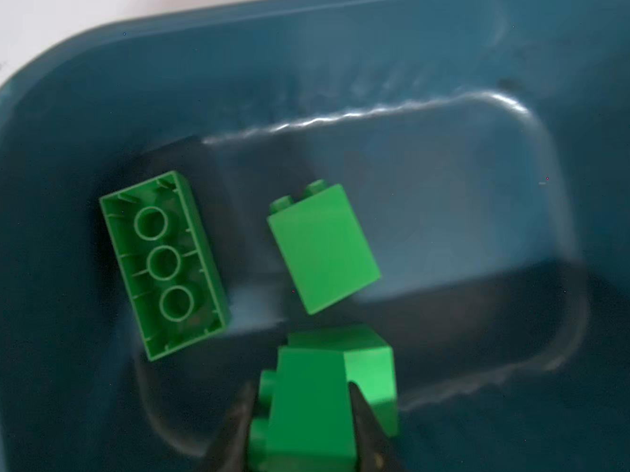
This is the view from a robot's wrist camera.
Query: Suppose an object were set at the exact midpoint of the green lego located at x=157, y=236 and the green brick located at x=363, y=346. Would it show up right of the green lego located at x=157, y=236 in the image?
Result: yes
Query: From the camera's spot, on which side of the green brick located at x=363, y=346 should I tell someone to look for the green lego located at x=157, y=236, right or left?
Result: left
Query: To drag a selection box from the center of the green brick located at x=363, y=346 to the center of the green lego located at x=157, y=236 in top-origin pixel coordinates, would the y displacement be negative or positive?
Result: negative
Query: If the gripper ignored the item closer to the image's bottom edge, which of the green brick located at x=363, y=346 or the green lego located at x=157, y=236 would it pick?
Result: the green lego
